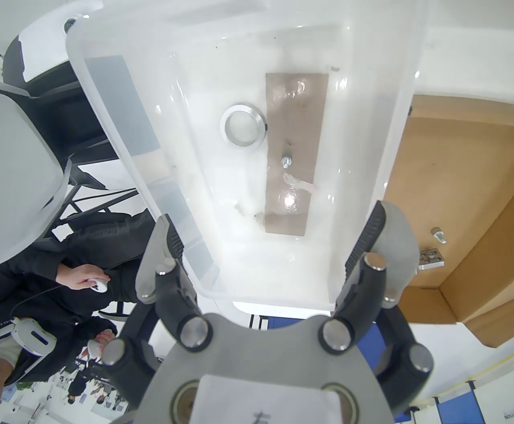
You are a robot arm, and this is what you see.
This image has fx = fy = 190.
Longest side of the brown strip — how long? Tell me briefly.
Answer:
21.4 cm or so.
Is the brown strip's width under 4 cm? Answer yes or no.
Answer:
No.
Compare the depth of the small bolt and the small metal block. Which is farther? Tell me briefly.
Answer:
Looks like the small metal block.
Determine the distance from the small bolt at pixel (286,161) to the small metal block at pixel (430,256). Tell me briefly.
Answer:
I'd say 25.9 cm.
